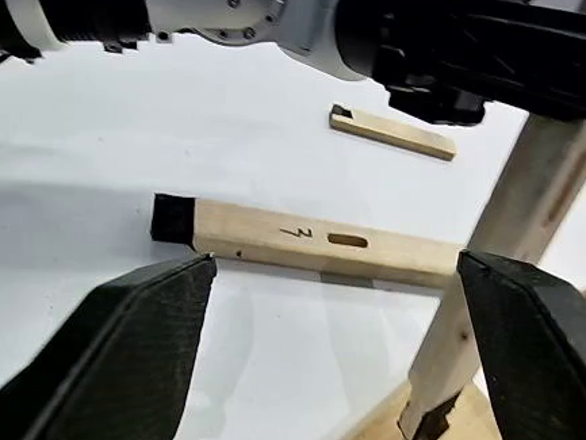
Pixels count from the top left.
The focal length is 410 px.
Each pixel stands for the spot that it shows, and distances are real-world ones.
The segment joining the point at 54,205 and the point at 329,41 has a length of 8 inches.
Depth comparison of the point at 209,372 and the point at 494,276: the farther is the point at 209,372.
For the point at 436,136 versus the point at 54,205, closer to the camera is the point at 54,205.
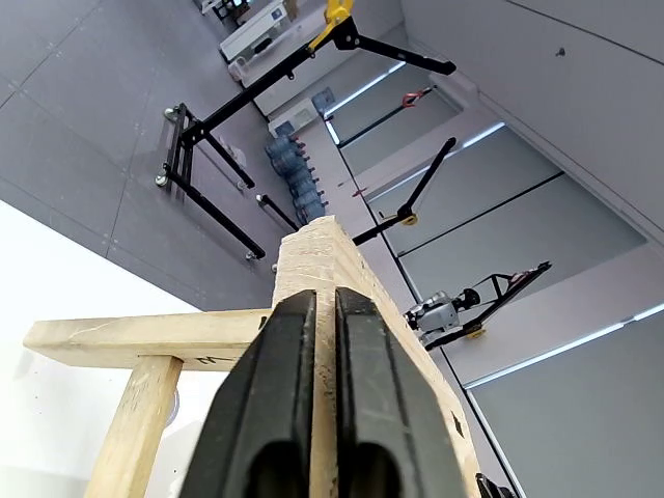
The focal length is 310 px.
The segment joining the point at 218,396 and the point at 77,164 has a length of 72 inches.
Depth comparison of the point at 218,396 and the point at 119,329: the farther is the point at 119,329.
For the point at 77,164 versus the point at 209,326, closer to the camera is the point at 209,326.
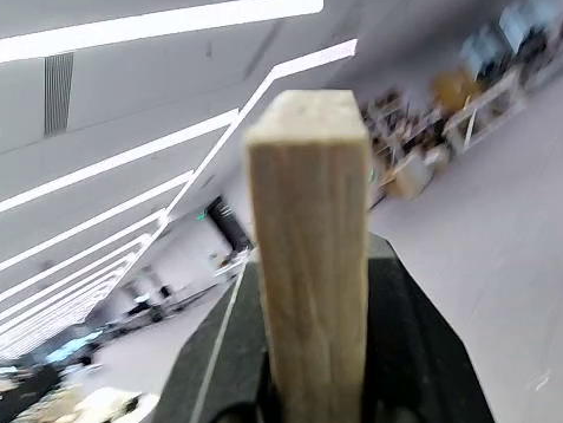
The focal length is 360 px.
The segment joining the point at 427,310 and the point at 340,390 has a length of 1 inch.
